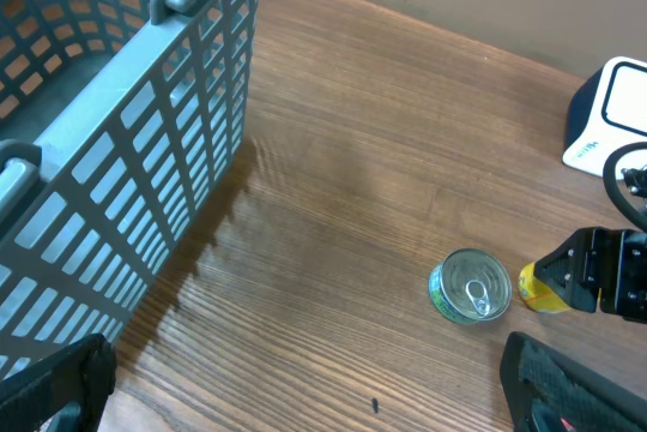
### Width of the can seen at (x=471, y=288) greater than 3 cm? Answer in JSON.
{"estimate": true}

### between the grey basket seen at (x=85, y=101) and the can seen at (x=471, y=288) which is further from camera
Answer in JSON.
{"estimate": "can"}

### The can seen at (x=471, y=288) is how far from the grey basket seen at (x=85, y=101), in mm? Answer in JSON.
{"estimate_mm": 367}

